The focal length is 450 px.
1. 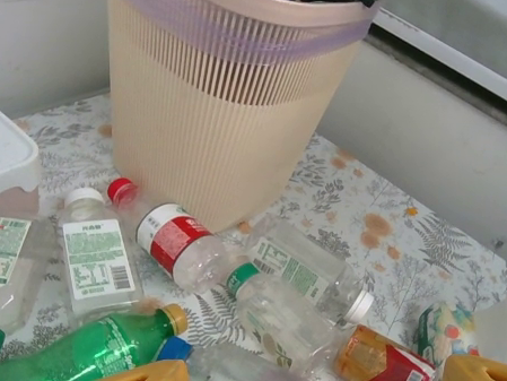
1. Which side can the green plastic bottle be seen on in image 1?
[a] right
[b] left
b
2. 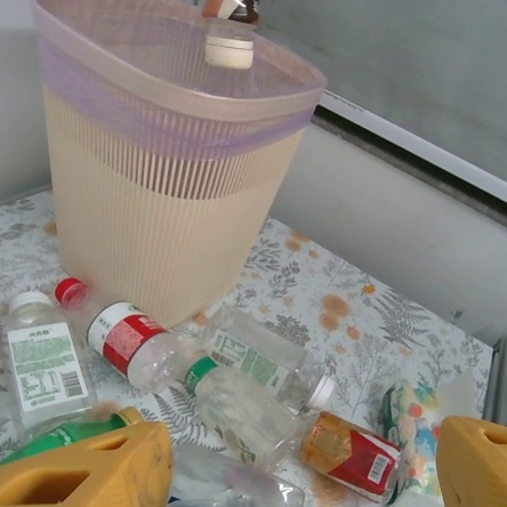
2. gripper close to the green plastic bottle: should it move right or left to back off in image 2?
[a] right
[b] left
a
